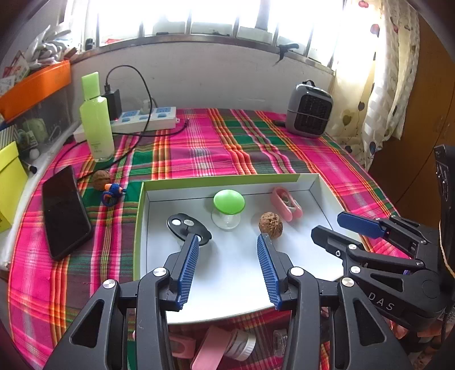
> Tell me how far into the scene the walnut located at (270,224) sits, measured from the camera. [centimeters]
17.9
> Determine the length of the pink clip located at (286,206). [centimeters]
4.8
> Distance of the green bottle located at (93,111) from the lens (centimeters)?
18.5
